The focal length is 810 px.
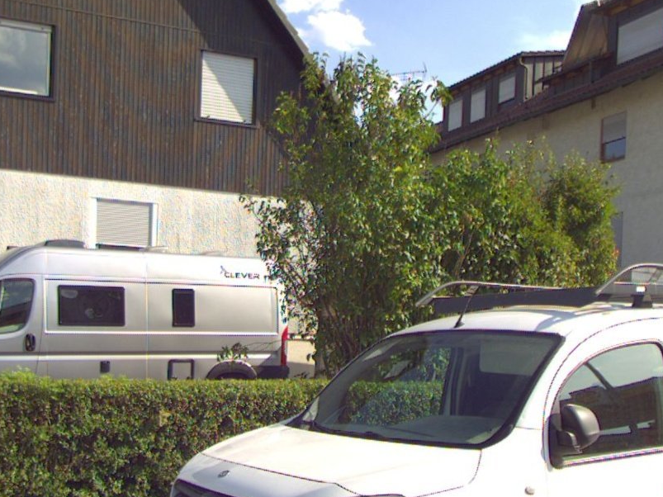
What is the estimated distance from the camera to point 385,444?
143 inches

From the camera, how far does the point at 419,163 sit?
8857 millimetres

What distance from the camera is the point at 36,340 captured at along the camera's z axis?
10288 millimetres

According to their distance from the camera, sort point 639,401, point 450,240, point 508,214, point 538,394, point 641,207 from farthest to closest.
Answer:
point 641,207, point 508,214, point 450,240, point 639,401, point 538,394

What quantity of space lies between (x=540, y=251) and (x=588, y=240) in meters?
1.06

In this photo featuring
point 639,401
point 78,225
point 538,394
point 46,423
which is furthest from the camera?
point 78,225

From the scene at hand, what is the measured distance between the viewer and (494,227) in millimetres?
9427

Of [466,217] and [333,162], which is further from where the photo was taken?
[466,217]

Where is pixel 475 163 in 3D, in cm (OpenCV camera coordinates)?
(150, -85, 918)

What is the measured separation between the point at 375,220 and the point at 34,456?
13.9ft

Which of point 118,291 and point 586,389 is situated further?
point 118,291

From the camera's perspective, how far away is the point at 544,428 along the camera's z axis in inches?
144

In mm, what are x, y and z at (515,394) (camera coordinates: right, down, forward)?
(782, 606, 3580)

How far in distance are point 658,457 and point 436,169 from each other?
5156 millimetres

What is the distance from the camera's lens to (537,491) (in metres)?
3.53

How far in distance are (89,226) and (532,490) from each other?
38.3ft

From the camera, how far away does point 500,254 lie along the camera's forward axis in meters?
9.23

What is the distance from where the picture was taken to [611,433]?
4.43m

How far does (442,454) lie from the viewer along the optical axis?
3.47m

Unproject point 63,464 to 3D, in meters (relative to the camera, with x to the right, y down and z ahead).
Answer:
(-1.93, 1.48, 5.54)

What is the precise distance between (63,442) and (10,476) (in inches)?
20.1

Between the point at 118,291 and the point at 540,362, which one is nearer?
the point at 540,362

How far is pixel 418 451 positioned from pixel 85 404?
3.05 m
